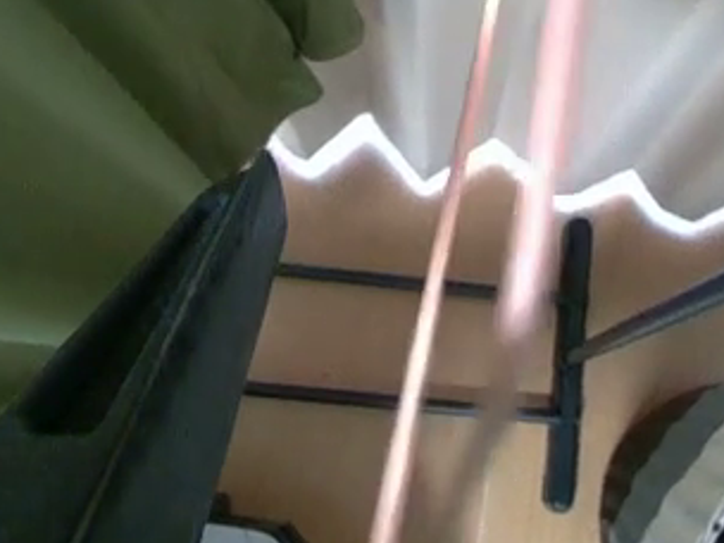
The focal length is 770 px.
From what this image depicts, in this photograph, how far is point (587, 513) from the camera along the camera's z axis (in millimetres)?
1007

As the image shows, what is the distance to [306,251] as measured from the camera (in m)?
1.039

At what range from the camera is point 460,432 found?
102.5cm

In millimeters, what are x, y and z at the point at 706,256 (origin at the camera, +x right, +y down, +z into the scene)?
(489, -21, 1038)

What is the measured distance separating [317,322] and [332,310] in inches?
0.92

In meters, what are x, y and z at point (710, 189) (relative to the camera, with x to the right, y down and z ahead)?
(0.464, -0.109, 0.966)

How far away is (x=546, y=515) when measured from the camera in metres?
1.011

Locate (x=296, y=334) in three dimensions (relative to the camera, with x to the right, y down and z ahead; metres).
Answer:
(-0.079, 0.079, 1.032)

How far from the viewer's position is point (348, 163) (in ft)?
3.429

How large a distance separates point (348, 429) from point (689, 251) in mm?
529

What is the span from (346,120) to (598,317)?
432 millimetres

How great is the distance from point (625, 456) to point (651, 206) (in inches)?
13.73

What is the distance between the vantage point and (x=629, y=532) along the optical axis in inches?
29.88

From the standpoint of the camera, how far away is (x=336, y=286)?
103.5 centimetres

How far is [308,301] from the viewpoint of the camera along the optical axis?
103.4 centimetres

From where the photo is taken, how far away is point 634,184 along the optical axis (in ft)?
3.335

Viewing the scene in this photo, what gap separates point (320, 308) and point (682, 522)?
1.768ft
